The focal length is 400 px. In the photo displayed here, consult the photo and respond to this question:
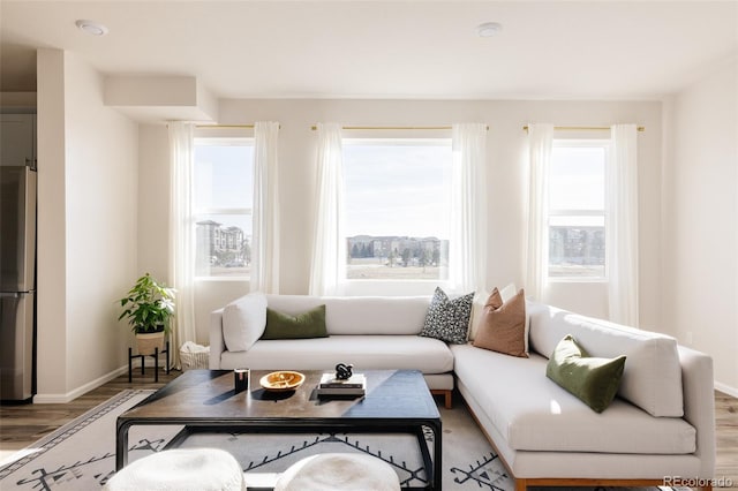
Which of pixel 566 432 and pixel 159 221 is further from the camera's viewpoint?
pixel 159 221

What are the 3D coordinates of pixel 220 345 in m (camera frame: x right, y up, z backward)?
(-1.11, -0.75, -3.04)

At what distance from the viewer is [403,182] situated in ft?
14.3

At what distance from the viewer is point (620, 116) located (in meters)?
4.25

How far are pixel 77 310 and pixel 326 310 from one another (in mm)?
2074

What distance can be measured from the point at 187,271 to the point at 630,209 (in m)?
4.57

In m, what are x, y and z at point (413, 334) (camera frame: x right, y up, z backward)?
(0.39, -0.79, -3.59)

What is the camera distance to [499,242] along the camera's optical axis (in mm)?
4238

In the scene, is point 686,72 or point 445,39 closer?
point 445,39

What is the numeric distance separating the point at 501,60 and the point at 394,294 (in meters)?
2.41

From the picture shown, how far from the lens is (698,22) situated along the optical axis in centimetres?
284

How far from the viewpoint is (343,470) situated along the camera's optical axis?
1.50 m

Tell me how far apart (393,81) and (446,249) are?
1.78 metres

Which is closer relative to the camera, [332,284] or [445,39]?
[445,39]

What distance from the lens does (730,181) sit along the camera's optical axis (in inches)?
136

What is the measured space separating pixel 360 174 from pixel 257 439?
9.11 feet

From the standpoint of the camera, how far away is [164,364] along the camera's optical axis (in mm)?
4117

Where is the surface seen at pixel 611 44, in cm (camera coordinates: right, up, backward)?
(188, 156, -313)

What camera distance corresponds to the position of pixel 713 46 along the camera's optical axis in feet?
10.5

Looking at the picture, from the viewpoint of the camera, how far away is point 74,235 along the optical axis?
333 centimetres

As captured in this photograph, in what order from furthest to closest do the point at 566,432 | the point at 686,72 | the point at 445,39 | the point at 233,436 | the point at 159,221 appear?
the point at 159,221, the point at 686,72, the point at 445,39, the point at 233,436, the point at 566,432

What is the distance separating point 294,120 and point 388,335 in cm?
242

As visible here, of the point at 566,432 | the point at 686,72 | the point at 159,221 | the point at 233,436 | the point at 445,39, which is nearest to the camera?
the point at 566,432
